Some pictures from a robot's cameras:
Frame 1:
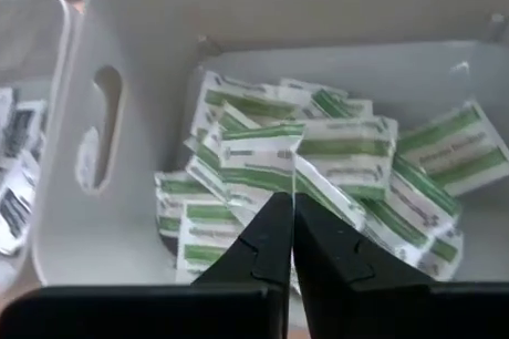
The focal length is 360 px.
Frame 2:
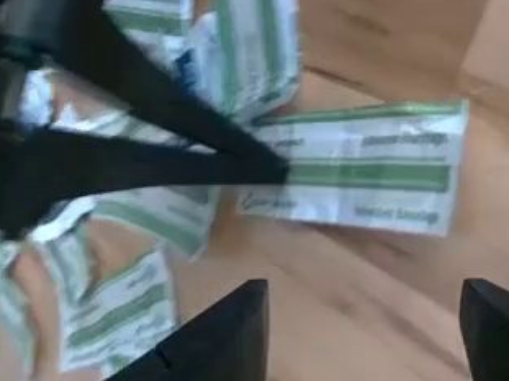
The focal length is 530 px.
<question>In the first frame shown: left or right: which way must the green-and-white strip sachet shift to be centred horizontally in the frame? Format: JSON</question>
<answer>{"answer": "left"}</answer>
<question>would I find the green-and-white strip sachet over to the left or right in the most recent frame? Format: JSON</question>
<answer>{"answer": "right"}</answer>
